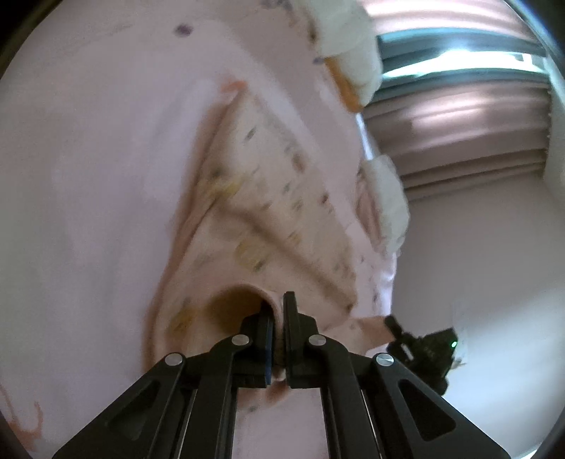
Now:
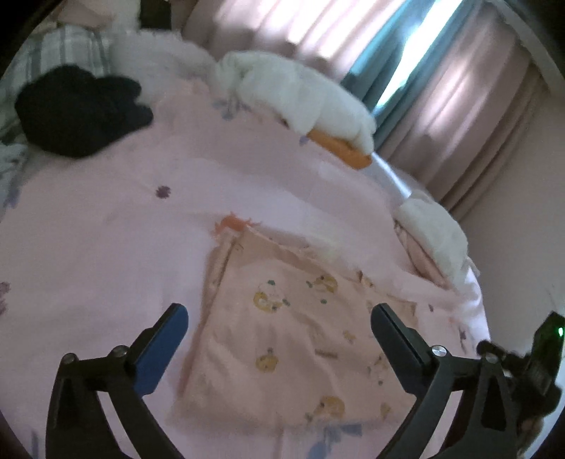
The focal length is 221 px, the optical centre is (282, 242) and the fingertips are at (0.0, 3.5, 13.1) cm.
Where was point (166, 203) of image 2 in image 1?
[186, 40]
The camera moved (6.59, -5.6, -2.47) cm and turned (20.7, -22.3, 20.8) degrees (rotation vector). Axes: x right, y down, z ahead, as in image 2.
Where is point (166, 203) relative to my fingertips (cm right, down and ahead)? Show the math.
Same point in image 1: (186, 40)
Lens distortion: too large to triangulate
Estimated depth ≈ 26.1 cm
Right of the camera ≈ -15.3 cm
Down from the camera ≈ -5.2 cm
Offset = (right, down, depth) - fingertips = (-15.3, -5.2, 26.1) - (0.0, 3.5, 13.1) = (-15.3, -8.7, 13.0) cm
Between the fingers? no
